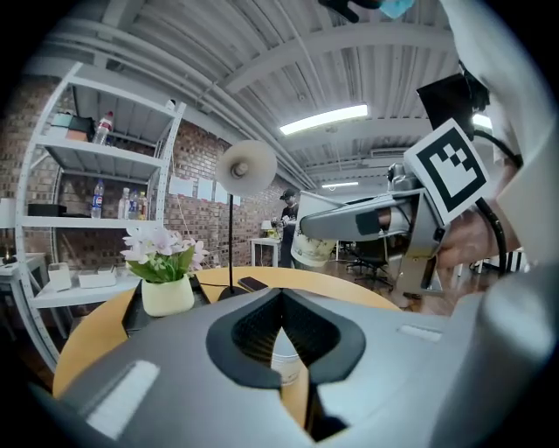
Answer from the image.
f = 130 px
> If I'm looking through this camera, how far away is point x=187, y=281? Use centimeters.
26.1 centimeters
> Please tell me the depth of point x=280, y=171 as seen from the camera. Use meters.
3.337 meters
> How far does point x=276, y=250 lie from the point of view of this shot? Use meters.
2.170 meters
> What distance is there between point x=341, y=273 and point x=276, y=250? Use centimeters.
159.4 centimeters
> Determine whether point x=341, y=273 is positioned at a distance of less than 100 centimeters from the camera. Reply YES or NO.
NO
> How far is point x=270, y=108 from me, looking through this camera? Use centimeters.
178.4 centimeters
